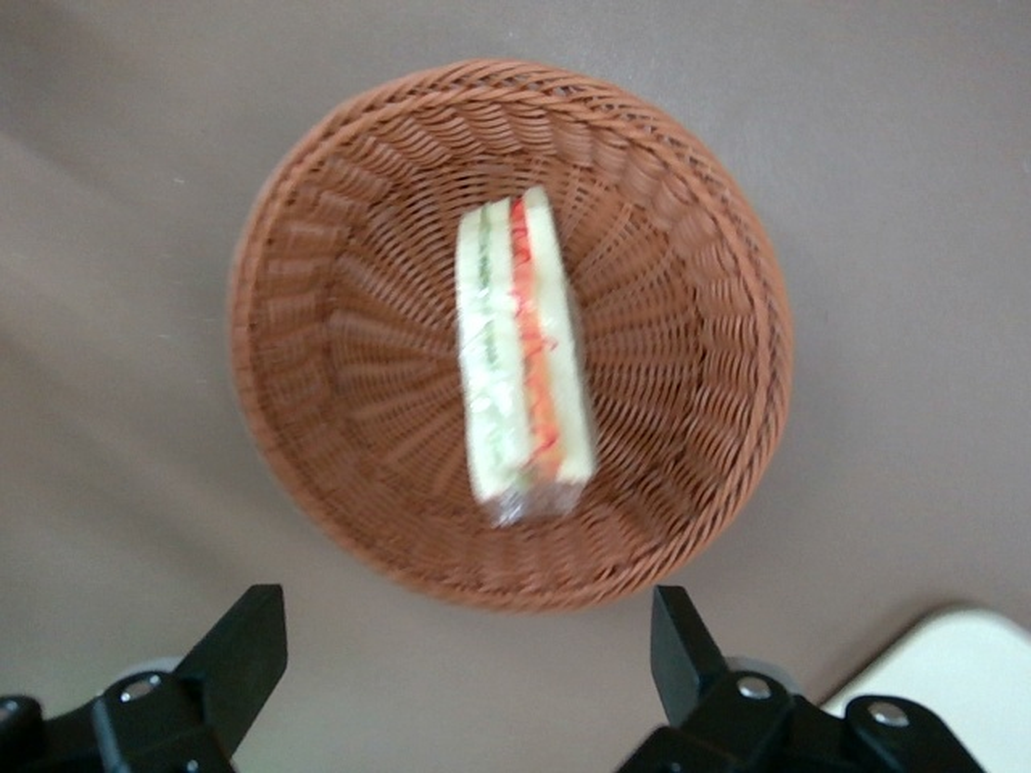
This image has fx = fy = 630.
Assess: is the basket at (324, 322) narrow enough for a finger spread of 50 cm?
=> Yes
From the camera's view, to reach the sandwich, which way must the basket at (324, 322) travel horizontally?
=> Right
